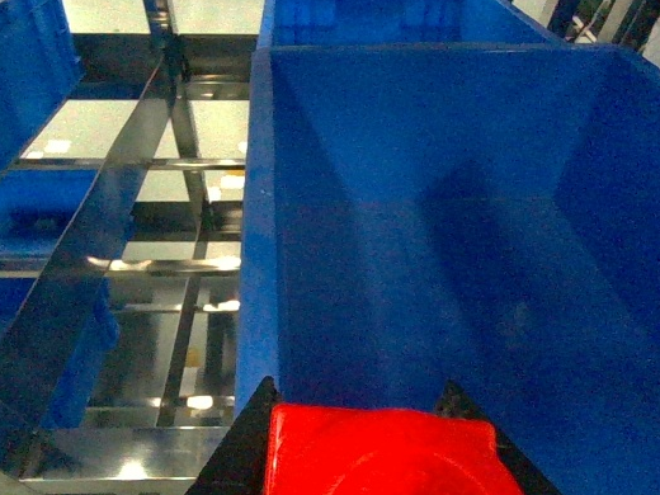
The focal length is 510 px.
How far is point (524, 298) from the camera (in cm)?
47.5
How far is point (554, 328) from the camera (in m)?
0.450
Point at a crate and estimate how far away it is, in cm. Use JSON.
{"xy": [320, 8], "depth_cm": 83.4}
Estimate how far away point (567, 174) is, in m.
0.559
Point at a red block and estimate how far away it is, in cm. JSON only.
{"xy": [373, 491], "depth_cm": 6.4}
